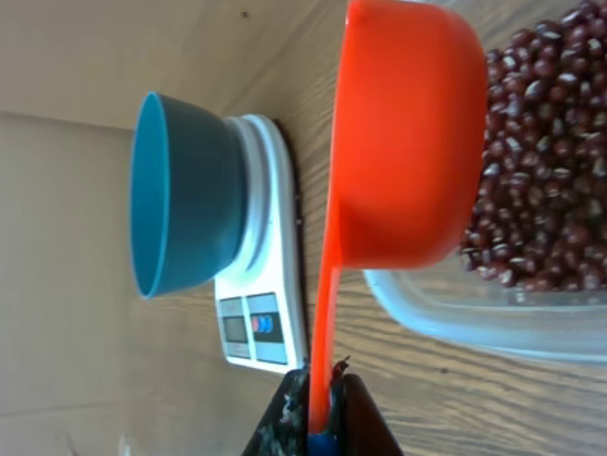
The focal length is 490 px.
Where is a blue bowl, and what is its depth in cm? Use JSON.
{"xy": [187, 171], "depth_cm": 33.2}
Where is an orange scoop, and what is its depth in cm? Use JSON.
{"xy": [410, 84], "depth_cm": 9.3}
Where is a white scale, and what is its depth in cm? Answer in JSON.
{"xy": [257, 283], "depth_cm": 39.4}
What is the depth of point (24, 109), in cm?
93.0
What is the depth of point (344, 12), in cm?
33.9
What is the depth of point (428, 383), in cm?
25.4
